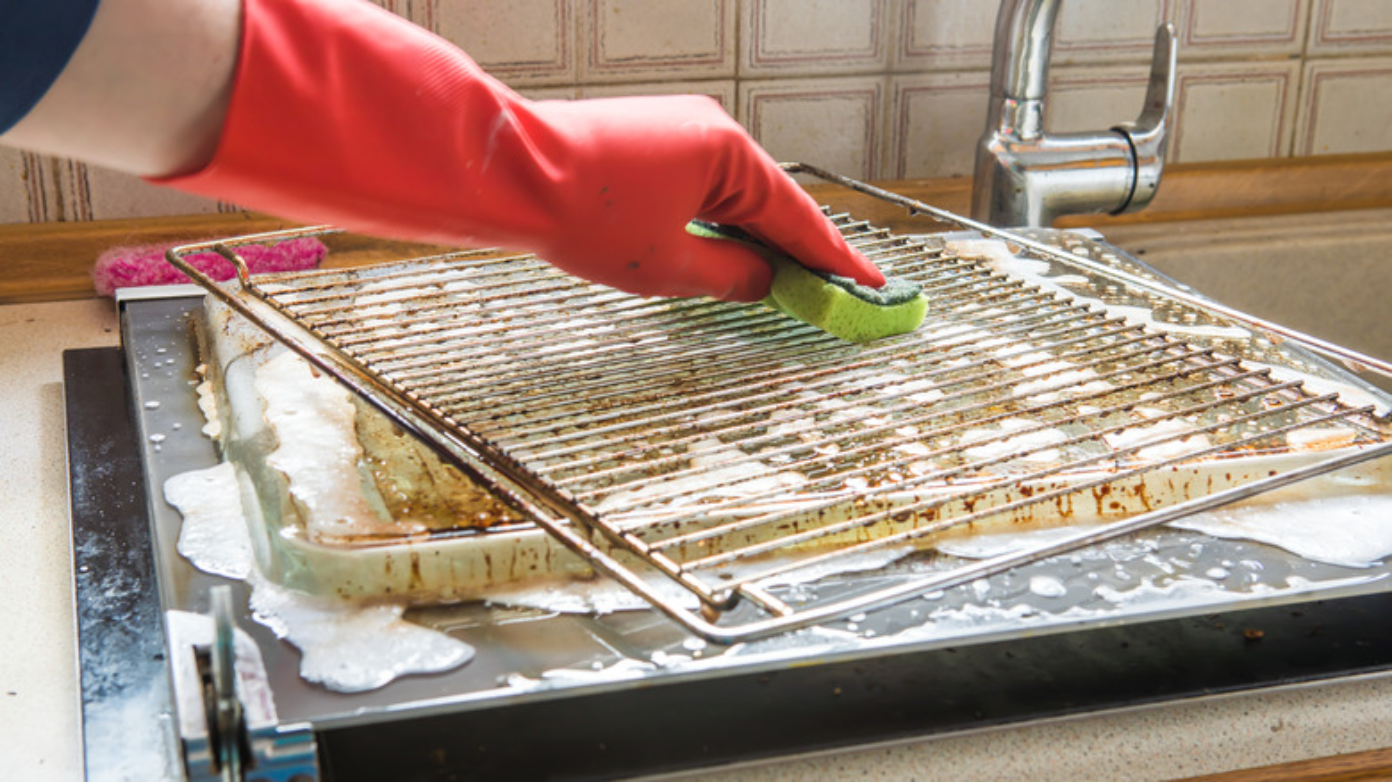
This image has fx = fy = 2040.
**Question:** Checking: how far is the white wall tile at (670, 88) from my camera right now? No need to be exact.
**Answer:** ~114 centimetres

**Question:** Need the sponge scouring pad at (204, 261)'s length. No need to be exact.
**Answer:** ~12 centimetres

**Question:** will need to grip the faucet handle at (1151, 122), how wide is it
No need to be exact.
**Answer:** ~3 centimetres

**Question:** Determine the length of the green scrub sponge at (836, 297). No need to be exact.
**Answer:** ~10 centimetres

